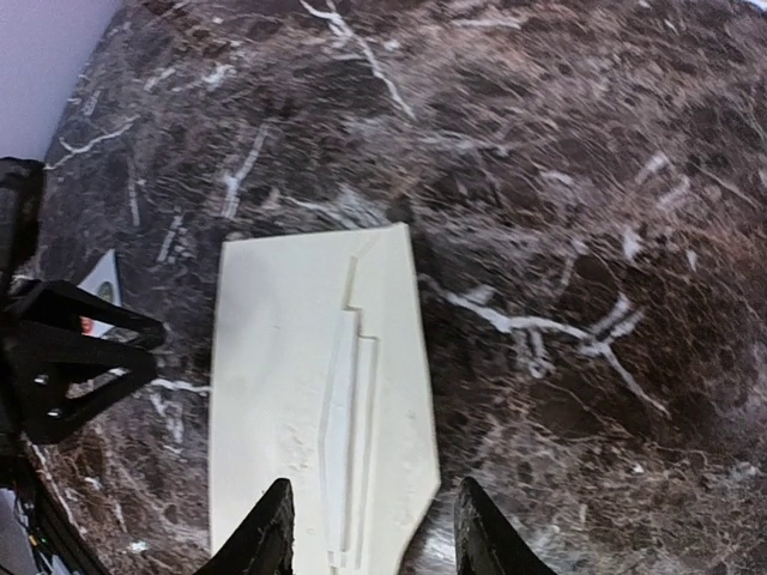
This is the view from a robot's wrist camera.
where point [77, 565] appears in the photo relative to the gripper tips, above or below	below
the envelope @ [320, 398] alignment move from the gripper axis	27 mm to the left / 52 mm down
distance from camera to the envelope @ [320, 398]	205 mm
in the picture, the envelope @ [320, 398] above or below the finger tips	above
